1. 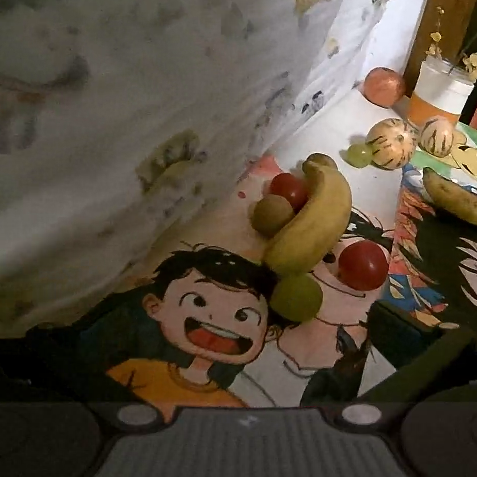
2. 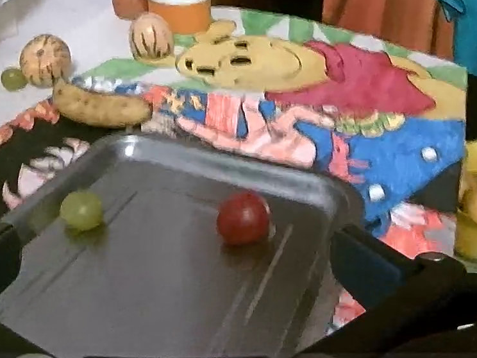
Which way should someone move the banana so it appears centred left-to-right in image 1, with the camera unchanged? left
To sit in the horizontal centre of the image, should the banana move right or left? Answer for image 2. right
